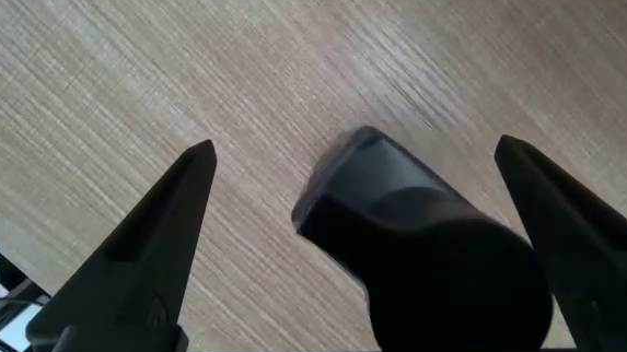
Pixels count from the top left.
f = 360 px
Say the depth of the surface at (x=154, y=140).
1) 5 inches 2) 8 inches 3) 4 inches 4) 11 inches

2) 8 inches

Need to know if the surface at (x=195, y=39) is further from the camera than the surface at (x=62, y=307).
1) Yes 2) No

1) Yes

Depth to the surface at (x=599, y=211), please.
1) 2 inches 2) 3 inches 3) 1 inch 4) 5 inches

2) 3 inches

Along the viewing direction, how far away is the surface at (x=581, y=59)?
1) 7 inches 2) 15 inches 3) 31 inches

1) 7 inches

